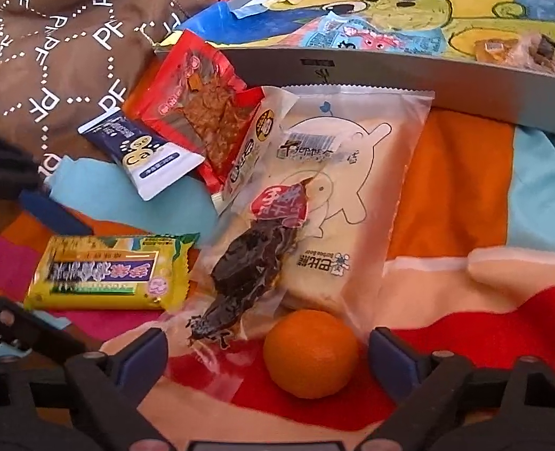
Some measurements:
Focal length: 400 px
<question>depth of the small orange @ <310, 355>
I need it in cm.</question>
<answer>13.6</answer>
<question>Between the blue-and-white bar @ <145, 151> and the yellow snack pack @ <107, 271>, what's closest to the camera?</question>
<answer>yellow snack pack</answer>
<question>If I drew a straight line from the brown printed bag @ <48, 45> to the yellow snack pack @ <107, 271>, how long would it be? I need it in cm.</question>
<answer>27.4</answer>
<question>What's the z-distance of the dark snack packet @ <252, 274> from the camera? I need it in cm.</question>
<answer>17.4</answer>
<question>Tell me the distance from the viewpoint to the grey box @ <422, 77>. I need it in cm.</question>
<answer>19.7</answer>
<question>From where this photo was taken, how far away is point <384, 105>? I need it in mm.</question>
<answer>195</answer>
